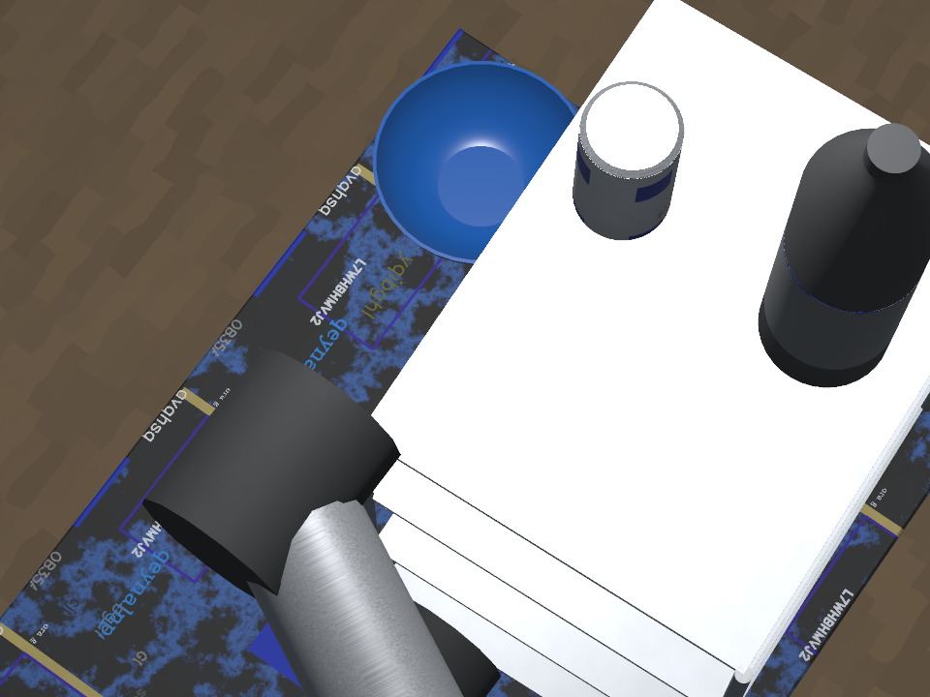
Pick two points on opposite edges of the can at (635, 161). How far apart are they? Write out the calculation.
Physical size ≈ 6.4 cm
Opposite edges: (577, 155), (677, 166)
Size in pixels = √((677 - 577)² + (166 - 155)²) = 101 px
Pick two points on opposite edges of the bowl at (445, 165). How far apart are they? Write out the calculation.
Physical size ≈ 16.7 cm
Opposite edges: (402, 229), (513, 66)
Size in pixels = √((513 - 402)² + (229 - 66)²) = 197 px
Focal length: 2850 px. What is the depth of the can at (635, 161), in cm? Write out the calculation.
Distance from the camera = focal length × physical size / size in pixels = 2850 × 6.4 / 101 = 180.6 cm
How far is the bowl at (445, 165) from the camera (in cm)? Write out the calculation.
Distance from the camera = focal length × physical size / size in pixels = 2850 × 16.7 / 197 = 241.6 cm
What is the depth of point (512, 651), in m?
2.27
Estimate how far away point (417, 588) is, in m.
2.29
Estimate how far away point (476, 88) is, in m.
2.39
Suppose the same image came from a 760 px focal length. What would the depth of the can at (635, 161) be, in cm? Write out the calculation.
Distance from the camera = focal length × physical size / size in pixels = 760 × 6.4 / 101 = 48.2 cm
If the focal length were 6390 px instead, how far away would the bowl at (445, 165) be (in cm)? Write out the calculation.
Distance from the camera = focal length × physical size / size in pixels = 6390 × 16.7 / 197 = 541.7 cm
